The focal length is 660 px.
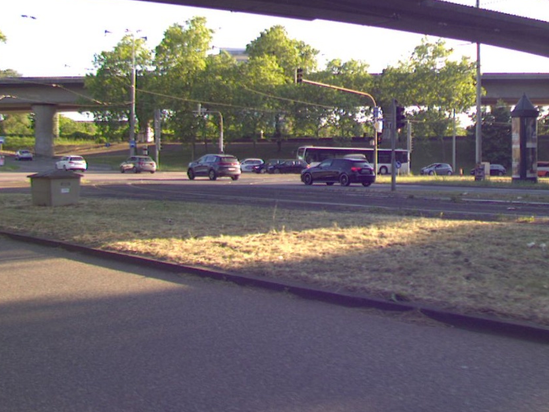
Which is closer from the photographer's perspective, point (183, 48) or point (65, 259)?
point (65, 259)

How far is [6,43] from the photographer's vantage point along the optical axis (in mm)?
76731

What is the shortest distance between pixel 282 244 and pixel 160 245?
1.94 m

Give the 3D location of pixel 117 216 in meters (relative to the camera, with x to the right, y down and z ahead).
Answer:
(-3.66, 0.22, 16.48)

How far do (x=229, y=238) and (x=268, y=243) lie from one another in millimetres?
1067

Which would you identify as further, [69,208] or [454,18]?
[454,18]

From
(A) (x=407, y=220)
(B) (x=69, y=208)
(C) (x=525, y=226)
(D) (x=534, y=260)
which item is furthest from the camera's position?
(B) (x=69, y=208)

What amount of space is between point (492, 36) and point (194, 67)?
193 ft

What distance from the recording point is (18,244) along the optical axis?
11528 mm

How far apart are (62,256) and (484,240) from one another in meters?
6.42

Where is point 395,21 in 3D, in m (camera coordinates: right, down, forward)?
(4.22, -6.23, 22.23)

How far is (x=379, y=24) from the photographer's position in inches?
866

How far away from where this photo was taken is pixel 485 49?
990 inches

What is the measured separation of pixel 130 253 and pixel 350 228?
4197 mm

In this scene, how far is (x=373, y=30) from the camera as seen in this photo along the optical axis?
2289cm

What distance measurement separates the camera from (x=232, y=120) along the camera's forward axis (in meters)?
79.6

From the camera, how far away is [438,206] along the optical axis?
60.7ft

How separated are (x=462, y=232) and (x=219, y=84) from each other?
68.1 m

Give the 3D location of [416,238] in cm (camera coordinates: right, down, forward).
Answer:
(239, 53, 1095)

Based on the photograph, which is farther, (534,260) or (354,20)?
(354,20)

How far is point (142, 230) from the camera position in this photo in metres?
13.3

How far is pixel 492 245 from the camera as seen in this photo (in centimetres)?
956

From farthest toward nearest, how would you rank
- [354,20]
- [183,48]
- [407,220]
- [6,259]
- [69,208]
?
[183,48] > [354,20] > [69,208] > [407,220] > [6,259]
